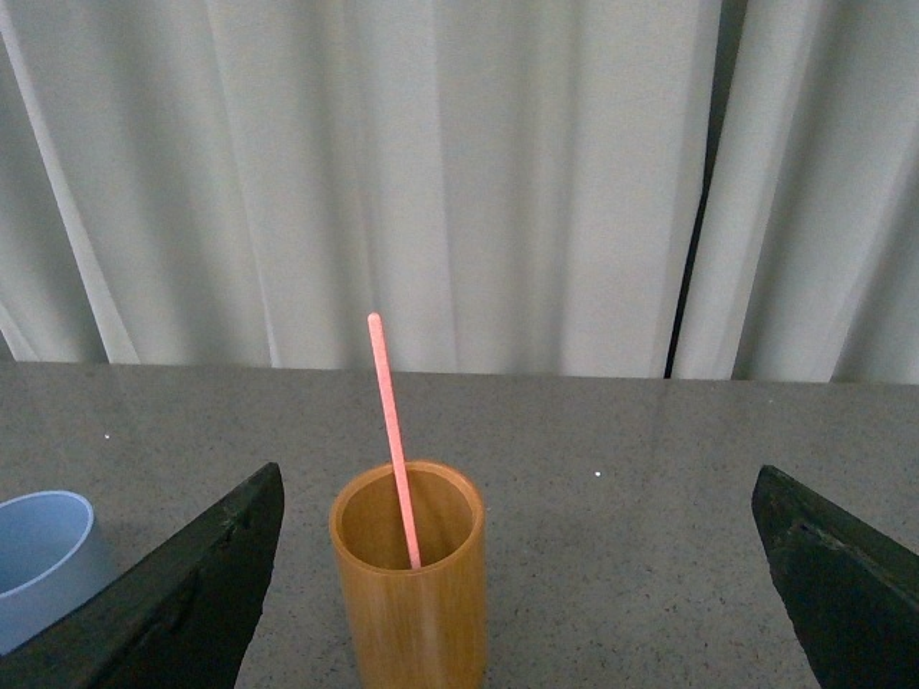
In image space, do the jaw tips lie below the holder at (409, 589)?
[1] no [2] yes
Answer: 1
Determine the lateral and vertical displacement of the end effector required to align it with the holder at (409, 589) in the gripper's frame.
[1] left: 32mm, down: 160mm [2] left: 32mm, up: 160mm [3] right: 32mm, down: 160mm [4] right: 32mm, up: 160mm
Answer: 1
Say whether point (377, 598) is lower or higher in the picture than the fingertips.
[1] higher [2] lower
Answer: 2
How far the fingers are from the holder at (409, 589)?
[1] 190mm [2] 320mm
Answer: 1
